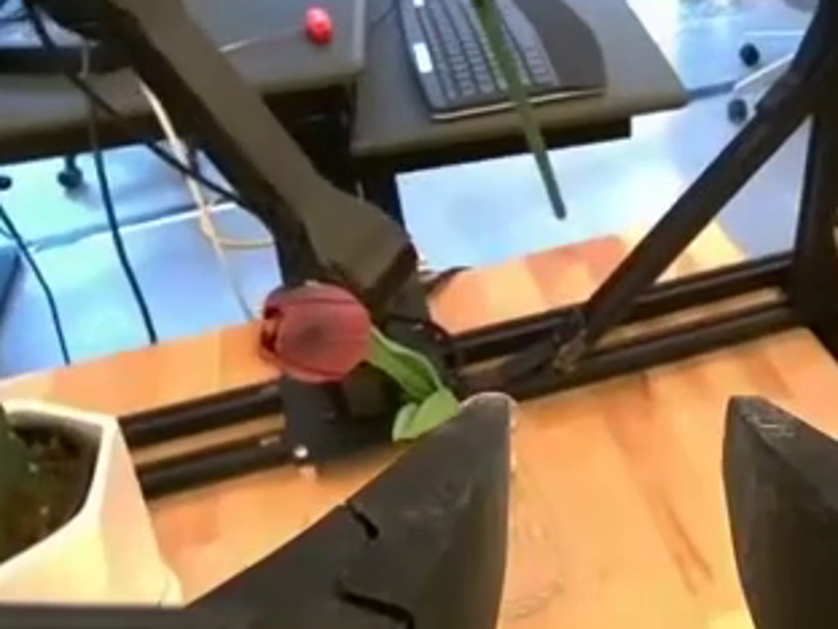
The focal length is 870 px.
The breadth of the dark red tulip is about 7.4 cm.
